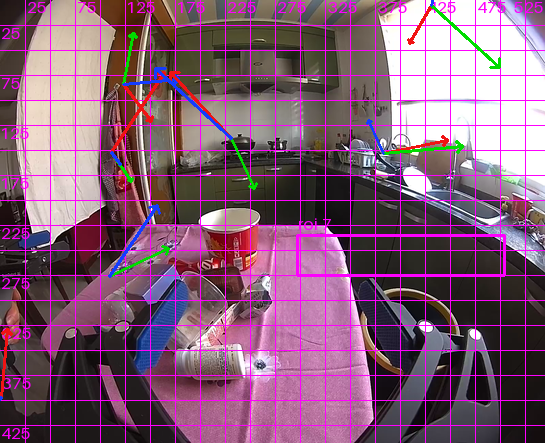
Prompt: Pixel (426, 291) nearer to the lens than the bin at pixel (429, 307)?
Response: Nope

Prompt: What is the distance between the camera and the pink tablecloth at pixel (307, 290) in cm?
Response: The depth is 35 cm.

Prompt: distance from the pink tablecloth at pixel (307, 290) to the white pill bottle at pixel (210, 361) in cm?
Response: Close to 20 cm.

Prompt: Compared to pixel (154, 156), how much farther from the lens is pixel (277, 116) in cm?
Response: It's 80 cm deeper.

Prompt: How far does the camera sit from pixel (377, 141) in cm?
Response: Somewhere near 155 cm.

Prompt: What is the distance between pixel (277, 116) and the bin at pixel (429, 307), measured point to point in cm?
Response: My estimate is 240 cm.

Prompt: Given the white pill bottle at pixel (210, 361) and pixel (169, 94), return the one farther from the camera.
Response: Pixel (169, 94) is deeper.

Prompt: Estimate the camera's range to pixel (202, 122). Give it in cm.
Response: The depth is 212 cm.

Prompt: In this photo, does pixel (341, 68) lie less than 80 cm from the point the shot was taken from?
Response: Nope

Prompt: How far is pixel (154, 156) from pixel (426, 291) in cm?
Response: Close to 190 cm.

